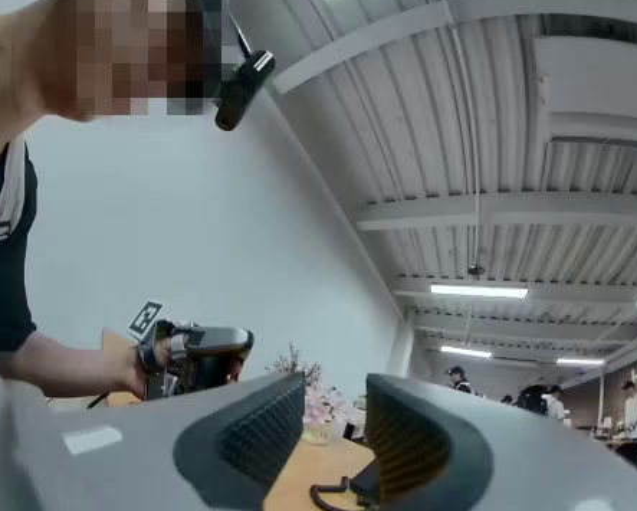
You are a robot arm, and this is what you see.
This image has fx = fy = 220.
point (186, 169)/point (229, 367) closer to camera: Point (229, 367)
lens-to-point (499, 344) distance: 12.7 feet
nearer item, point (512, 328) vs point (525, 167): Point (525, 167)
